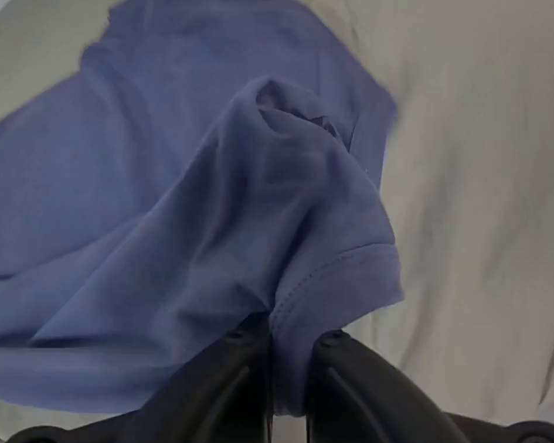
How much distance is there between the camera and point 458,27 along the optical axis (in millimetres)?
197

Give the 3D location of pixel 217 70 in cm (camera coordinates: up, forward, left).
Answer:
(12.1, 24.8, 4.9)

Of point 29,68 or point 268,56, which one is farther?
point 29,68

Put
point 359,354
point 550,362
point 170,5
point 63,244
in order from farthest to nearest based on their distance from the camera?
point 170,5 → point 63,244 → point 550,362 → point 359,354

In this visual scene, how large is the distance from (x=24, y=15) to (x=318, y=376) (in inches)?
35.95

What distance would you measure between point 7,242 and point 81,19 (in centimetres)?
34.2

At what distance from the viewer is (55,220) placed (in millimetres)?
253

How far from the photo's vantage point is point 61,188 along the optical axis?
0.861 ft

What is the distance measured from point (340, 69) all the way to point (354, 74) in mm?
12

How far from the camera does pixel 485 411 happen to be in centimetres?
12.8

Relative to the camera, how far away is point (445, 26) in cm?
20.0

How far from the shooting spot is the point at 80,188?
255mm

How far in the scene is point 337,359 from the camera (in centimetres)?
7.8

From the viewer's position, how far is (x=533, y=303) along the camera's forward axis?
0.444 feet

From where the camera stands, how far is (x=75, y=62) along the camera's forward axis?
12.94 inches

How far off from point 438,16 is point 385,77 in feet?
0.265

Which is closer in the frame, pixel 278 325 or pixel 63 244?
pixel 278 325

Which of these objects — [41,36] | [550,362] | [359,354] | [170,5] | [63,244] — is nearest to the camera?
[359,354]

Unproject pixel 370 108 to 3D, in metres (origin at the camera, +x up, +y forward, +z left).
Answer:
(0.070, 0.195, -0.059)

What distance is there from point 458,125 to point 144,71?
0.883 ft

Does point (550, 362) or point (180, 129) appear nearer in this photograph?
point (550, 362)

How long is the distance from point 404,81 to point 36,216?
0.330m

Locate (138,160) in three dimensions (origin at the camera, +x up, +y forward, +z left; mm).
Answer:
(45, 240, 107)
